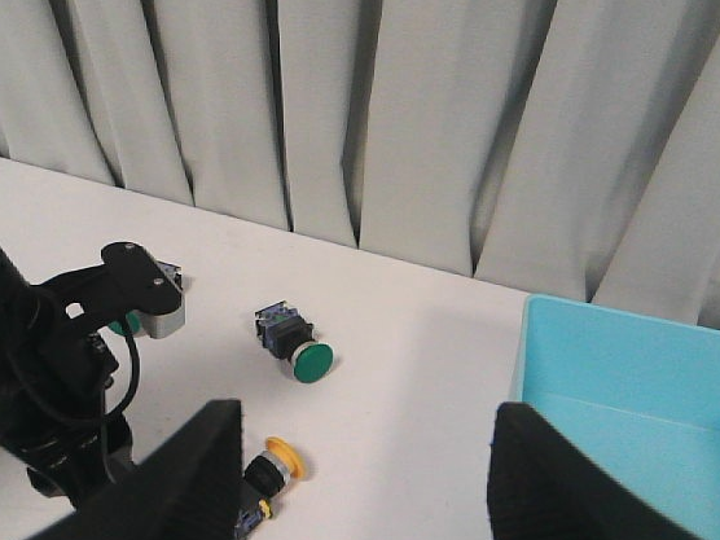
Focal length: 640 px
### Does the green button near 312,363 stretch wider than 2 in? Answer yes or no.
no

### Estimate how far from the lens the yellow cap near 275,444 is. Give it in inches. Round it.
roughly 18 in

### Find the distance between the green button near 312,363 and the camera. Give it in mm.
roughly 538 mm

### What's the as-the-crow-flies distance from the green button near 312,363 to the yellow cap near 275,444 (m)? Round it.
roughly 0.09 m

